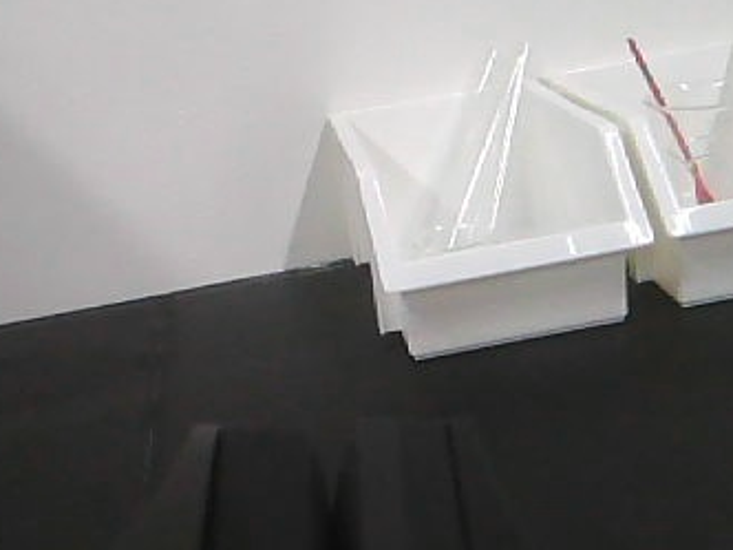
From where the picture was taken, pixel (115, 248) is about 820 mm away.
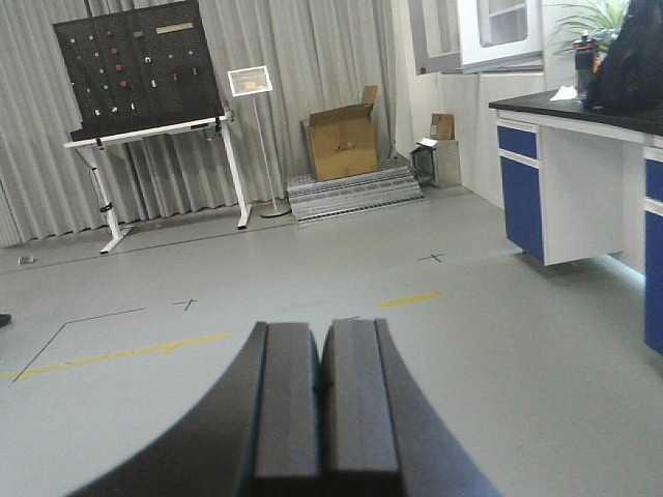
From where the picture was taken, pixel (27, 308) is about 3030 mm away.
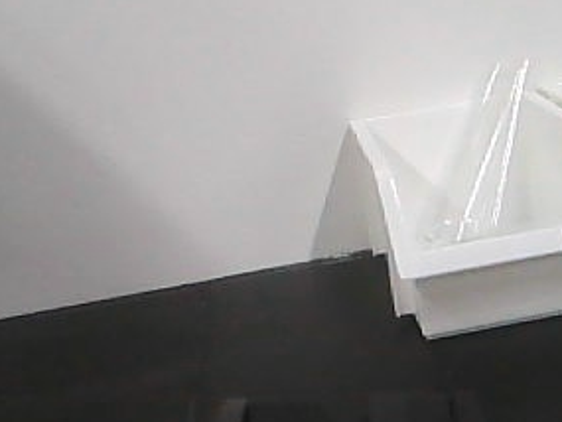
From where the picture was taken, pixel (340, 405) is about 579 mm away.
